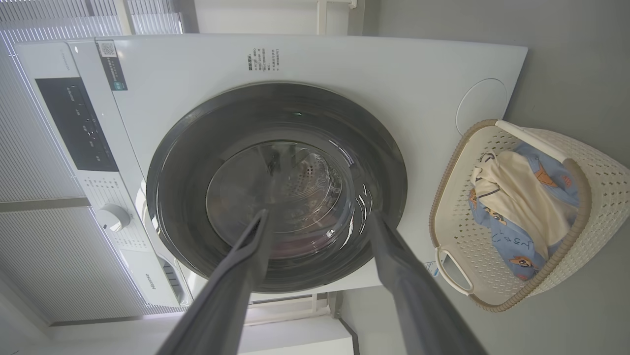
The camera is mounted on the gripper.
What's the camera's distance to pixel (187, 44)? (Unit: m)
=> Looks like 0.338 metres.
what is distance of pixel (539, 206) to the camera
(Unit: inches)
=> 13.5 inches or so.
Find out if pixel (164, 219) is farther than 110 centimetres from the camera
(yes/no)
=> no
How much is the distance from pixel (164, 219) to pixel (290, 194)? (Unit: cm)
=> Approximately 24.4 centimetres.
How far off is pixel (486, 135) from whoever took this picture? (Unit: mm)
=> Around 406 millimetres.
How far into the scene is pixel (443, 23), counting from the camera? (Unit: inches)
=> The depth is 25.8 inches.
